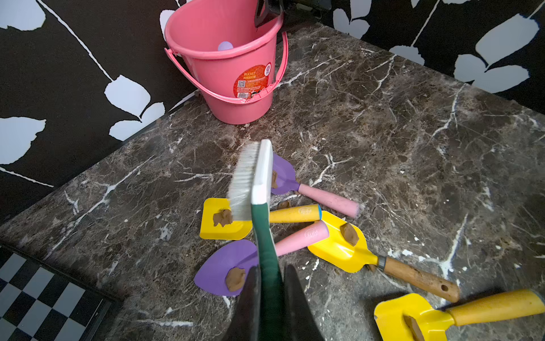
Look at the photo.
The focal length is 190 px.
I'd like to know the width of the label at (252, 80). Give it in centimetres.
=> Just about 4.8 centimetres.
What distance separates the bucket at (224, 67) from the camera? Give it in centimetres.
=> About 31.3 centimetres.
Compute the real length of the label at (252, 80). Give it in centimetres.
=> About 8.0 centimetres, I think.
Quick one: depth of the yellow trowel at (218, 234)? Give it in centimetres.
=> Estimated at 32.0 centimetres.
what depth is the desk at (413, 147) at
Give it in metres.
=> 0.390 metres.
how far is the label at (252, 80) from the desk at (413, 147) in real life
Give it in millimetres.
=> ~345 millimetres
